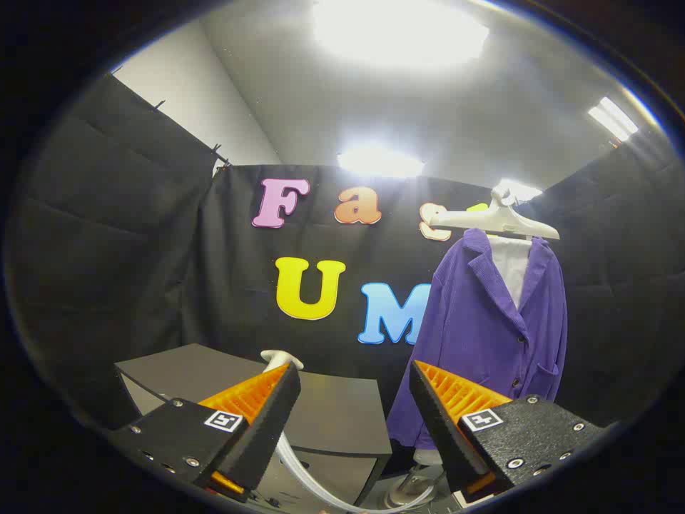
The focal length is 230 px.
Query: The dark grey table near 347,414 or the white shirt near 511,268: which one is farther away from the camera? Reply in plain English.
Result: Ranking the dark grey table near 347,414 and the white shirt near 511,268 by depth, the farther comes out as the white shirt.
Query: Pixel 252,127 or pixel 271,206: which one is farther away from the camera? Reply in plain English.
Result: Ranking pixel 252,127 and pixel 271,206 by depth, the farther comes out as pixel 252,127.
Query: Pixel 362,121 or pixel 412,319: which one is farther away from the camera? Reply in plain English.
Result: Ranking pixel 362,121 and pixel 412,319 by depth, the farther comes out as pixel 362,121.
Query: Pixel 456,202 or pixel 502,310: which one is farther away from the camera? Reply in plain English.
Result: Ranking pixel 456,202 and pixel 502,310 by depth, the farther comes out as pixel 456,202.
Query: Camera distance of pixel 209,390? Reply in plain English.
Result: The z-distance from the camera to pixel 209,390 is 12.9 inches.
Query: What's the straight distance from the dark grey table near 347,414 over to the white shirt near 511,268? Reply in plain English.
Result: Measured point to point, the dark grey table near 347,414 and the white shirt near 511,268 are 19.9 inches apart.
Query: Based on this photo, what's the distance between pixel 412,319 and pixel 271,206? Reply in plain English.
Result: The real-world distance between pixel 412,319 and pixel 271,206 is approximately 37.6 inches.
